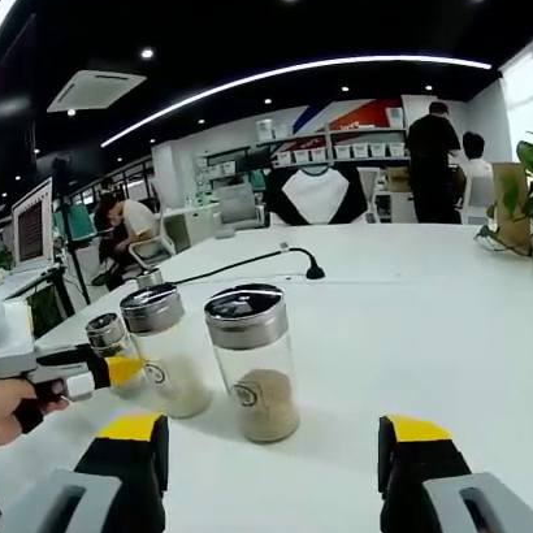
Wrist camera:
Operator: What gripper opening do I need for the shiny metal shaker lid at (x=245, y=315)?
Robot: 1.9 in
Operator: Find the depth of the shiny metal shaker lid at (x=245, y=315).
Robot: 6.2 in
